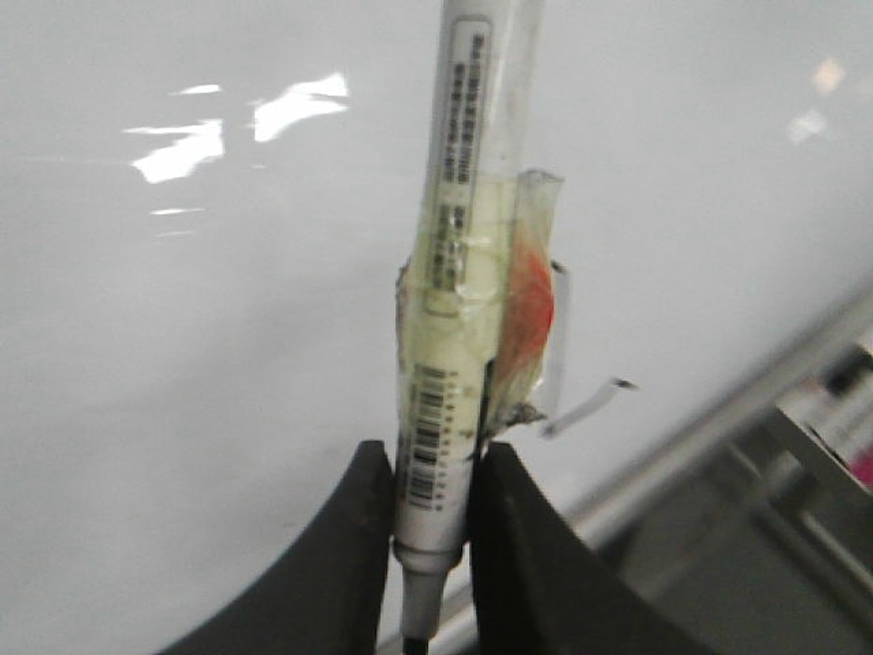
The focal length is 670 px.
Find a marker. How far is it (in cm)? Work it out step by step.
Location: (453, 285)
Edges: (402, 316), (499, 329)
Span in pixels = √((499 - 402)² + (329 - 316)²) = 98 px
True span ≈ 1.6 cm
Distance from the camera = focal length × true span / span in pixels = 670 × 1.6 / 98 = 10.9 cm
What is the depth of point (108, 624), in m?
0.191
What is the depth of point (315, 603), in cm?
6.8
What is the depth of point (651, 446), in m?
0.269
